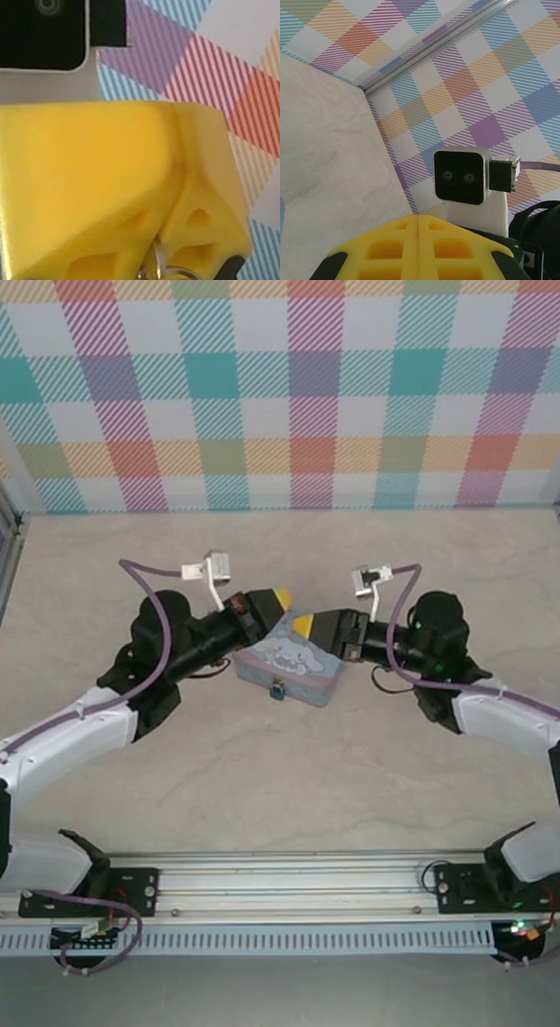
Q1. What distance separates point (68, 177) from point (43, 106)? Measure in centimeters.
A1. ~1.4 cm

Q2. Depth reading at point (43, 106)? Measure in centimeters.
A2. ~10.2 cm

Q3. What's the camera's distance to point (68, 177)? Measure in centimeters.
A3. ~9.7 cm

